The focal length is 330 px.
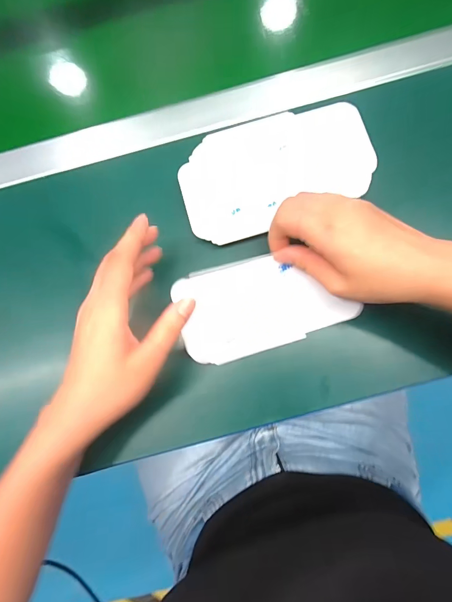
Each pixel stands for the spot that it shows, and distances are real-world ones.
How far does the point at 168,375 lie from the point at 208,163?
0.678 ft

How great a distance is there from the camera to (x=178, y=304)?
234mm

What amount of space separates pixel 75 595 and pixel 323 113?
62.2 cm

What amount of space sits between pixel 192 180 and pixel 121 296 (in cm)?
14.8

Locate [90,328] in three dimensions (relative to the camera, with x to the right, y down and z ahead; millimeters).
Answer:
(-90, 18, 218)

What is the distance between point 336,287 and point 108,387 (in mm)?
174

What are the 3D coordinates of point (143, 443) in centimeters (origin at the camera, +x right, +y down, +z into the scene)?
(-7.7, 13.2, 30.6)

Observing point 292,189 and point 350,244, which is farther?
point 292,189

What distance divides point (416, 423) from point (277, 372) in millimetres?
915

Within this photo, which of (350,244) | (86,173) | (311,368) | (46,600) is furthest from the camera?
(46,600)

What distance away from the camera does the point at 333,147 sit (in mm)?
314

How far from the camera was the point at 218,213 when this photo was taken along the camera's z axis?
0.310 meters

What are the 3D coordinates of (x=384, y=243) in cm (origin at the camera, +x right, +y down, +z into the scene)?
(10.4, -3.8, 21.5)

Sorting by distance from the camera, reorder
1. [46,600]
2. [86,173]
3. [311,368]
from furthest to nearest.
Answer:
[46,600]
[86,173]
[311,368]

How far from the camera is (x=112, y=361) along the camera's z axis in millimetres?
214

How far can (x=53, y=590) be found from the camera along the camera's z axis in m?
0.397

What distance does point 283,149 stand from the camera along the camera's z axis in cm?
31.1

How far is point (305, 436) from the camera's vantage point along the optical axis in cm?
43.3

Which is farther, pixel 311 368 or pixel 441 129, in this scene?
pixel 441 129

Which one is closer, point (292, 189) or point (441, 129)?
point (292, 189)

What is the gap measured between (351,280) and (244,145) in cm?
17.7

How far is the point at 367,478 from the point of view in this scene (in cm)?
37.3

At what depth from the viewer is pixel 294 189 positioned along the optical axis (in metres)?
0.303
